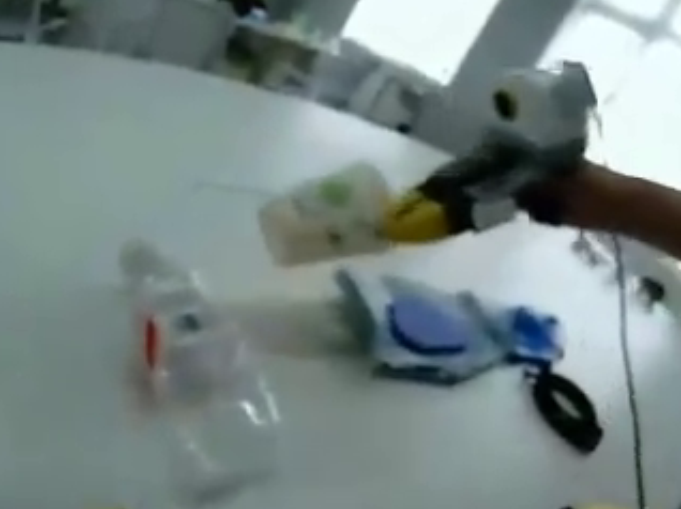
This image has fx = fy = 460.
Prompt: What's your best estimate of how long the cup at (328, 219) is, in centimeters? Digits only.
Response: 9.1

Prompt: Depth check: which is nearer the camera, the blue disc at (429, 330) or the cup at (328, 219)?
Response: cup

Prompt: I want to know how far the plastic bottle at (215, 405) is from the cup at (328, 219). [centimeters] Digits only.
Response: 14.2

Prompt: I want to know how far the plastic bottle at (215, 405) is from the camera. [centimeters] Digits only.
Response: 26.6

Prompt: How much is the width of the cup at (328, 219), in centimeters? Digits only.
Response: 5.7

